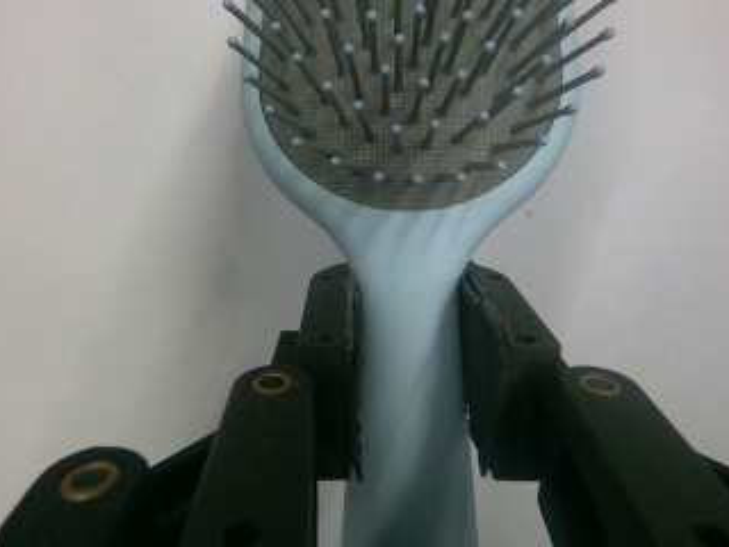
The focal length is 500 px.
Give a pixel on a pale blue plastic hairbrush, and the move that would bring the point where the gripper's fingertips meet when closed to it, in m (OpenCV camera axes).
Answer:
[415, 172], offset (0.000, -0.026, -0.022)

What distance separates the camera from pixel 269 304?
176 mm

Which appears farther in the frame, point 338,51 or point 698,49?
point 698,49

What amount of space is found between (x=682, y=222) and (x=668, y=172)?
0.018 metres

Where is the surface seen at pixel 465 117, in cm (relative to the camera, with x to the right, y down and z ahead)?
(1.8, -2.9, 9.0)

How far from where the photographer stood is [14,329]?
18.6 cm

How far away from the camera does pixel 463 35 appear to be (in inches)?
3.33

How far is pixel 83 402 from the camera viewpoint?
0.179m

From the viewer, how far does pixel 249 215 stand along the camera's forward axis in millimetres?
182

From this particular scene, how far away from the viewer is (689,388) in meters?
0.157

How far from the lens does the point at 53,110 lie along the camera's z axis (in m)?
0.197

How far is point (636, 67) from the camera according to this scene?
0.569ft

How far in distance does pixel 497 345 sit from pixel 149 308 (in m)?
0.145

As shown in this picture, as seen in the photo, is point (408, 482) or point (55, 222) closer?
point (408, 482)

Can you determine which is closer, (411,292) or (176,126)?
(411,292)

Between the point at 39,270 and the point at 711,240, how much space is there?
241mm

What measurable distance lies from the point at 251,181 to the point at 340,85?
98 millimetres

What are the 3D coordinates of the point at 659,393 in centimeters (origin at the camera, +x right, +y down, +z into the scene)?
(9.5, 3.8, 15.8)
